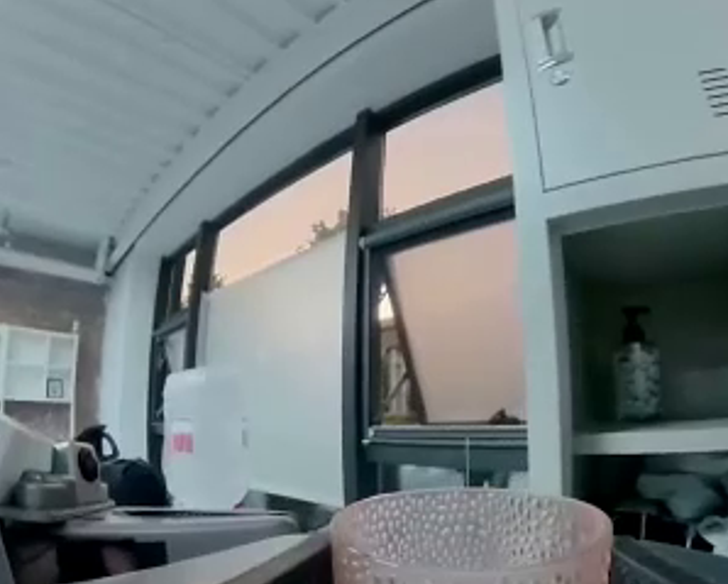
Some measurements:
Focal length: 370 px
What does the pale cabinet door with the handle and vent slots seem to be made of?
Painted metal
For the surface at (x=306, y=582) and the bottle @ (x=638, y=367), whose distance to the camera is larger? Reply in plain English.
Given the surface at (x=306, y=582) and the bottle @ (x=638, y=367), the farther one from the lens is the bottle @ (x=638, y=367).
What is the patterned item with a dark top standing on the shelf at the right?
A pump bottle
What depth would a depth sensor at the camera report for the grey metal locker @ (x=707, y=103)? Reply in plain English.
The camera is separated from the grey metal locker @ (x=707, y=103) by 23.6cm.
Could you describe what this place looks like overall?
It is an indoor room with a pale ribbed ceiling and a row of dark-framed windows showing a pinkish sky. Various items sit along the surfaces below, with shelving at the far left. A pale storage unit stands on the right.
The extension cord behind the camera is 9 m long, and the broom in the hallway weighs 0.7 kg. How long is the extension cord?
The extension cord is 9 m long.
